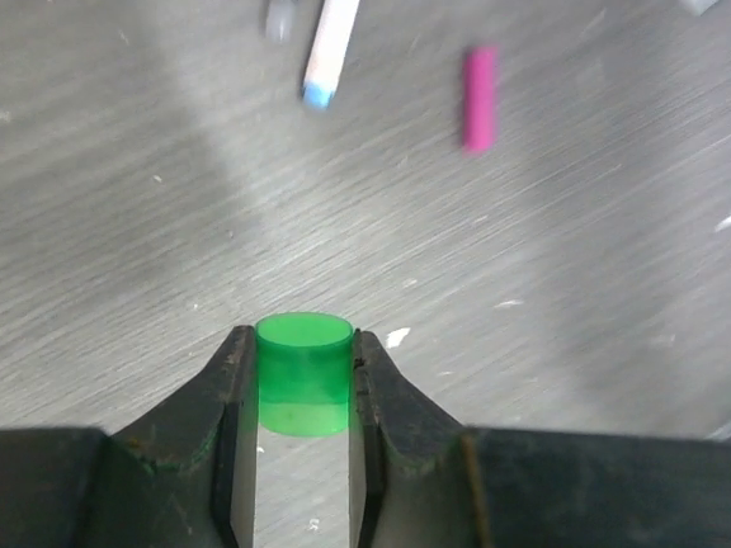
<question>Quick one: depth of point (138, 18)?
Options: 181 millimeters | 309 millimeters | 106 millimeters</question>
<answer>181 millimeters</answer>
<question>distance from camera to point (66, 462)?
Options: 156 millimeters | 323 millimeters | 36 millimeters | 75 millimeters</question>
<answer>36 millimeters</answer>
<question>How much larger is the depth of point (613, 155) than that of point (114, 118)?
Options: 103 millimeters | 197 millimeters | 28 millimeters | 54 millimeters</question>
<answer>103 millimeters</answer>
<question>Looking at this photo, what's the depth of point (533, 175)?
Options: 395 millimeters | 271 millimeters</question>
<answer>271 millimeters</answer>
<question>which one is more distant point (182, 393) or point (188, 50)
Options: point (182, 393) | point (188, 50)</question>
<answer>point (188, 50)</answer>
